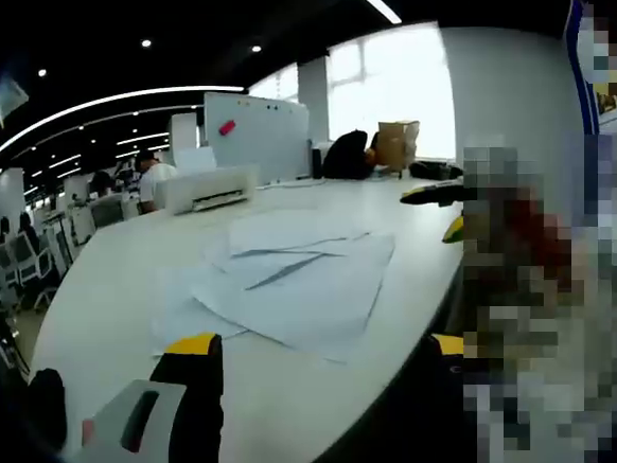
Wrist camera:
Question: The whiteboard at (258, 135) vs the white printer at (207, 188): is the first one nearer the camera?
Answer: No.

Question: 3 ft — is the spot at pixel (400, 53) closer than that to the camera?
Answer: No.

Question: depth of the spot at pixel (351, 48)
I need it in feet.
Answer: 7.9 ft.

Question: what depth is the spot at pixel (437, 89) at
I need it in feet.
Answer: 6.1 ft.

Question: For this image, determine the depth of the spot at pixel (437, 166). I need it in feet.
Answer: 4.7 ft.

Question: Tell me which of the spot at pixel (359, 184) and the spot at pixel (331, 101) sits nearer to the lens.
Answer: The spot at pixel (359, 184).

